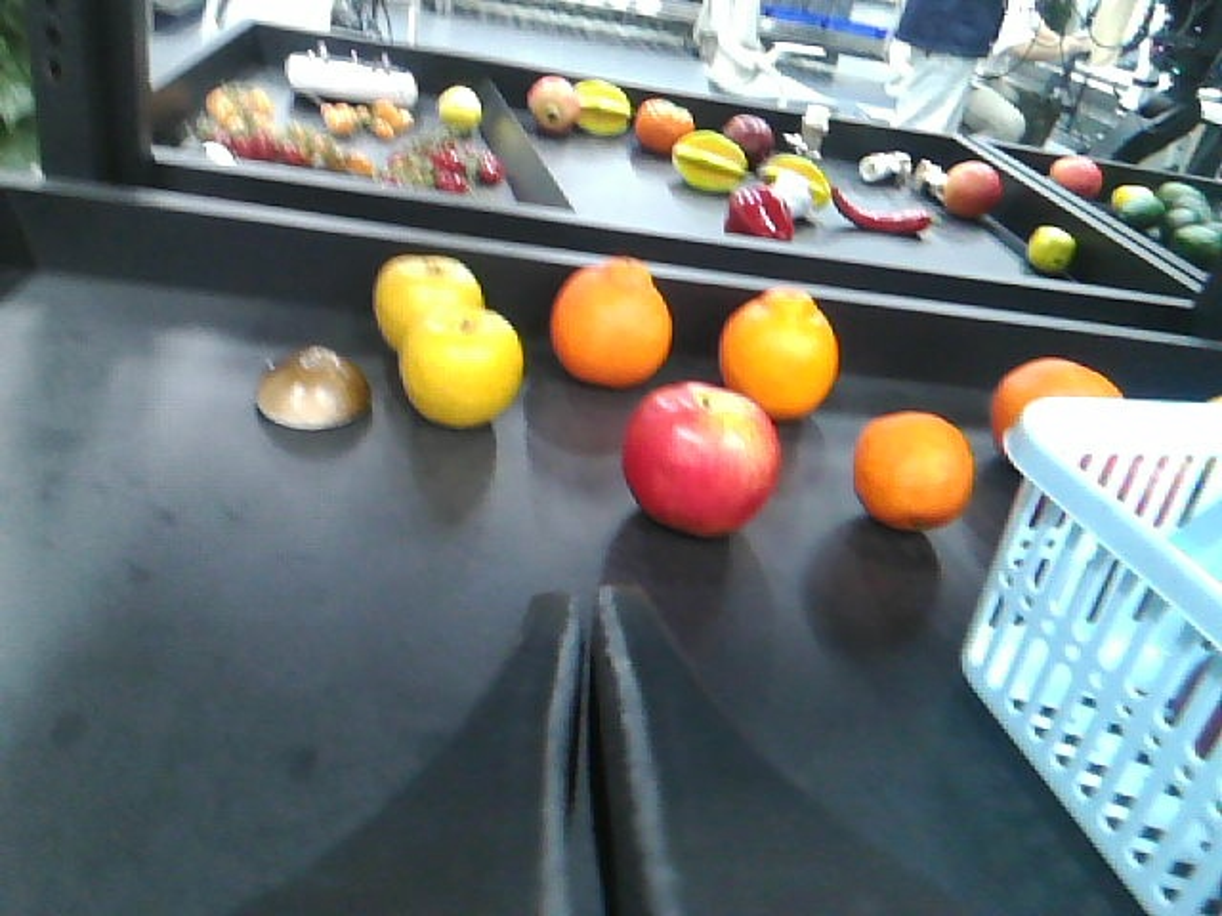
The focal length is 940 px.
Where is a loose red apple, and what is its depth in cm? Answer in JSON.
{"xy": [703, 455], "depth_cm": 54.7}
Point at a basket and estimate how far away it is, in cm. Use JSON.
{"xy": [1108, 432], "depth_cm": 47.7}
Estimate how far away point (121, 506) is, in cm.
50.6
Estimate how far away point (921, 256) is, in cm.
121.1
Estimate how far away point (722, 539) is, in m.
0.59
